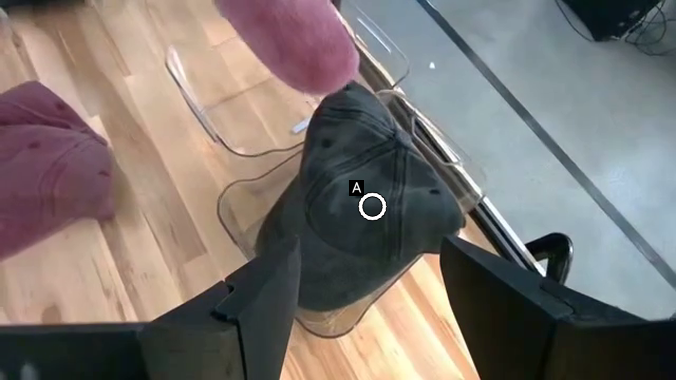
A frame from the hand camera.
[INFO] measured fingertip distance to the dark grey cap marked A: 18.2 cm
